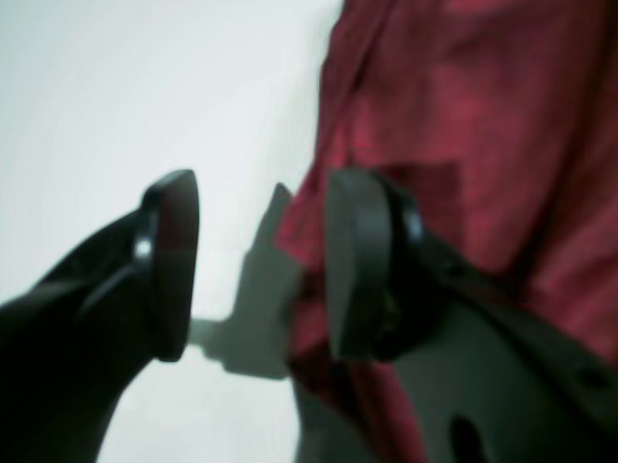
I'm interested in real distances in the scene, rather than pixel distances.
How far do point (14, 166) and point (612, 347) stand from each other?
0.312 m

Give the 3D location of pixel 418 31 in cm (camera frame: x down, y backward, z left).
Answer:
(-8.1, -18.5, -4.3)

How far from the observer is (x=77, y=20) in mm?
269

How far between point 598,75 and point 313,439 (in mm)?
167

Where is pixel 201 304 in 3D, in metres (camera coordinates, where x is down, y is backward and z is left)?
(0.034, -0.206, 0.050)

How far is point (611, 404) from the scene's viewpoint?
5.4 cm

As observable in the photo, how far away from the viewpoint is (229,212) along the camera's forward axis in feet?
0.687

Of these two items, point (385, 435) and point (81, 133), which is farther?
point (81, 133)

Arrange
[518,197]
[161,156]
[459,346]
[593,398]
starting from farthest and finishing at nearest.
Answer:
[161,156], [518,197], [459,346], [593,398]

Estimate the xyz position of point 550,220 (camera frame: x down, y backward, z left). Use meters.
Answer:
(-0.004, -0.162, -0.083)

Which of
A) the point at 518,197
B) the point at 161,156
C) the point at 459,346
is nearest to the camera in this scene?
the point at 459,346

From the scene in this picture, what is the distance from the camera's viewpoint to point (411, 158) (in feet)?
0.587

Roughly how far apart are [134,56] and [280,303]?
165 mm

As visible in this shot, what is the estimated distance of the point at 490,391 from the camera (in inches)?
2.63

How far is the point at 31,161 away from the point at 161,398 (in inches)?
6.57

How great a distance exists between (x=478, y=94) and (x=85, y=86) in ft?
0.701

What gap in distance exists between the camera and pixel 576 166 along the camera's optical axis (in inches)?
6.27

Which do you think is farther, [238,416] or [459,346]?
[238,416]

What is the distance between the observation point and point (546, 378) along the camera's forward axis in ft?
0.191

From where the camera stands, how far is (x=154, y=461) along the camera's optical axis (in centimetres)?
20.1

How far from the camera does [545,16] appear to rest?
168mm

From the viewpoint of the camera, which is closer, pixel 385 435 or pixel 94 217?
pixel 385 435

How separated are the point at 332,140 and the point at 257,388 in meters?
0.109
